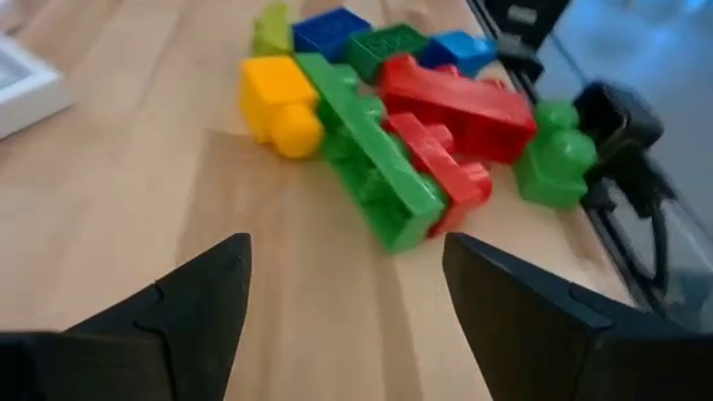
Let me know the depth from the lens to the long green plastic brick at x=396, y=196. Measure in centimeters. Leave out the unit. 18.5
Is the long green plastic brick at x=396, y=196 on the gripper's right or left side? right
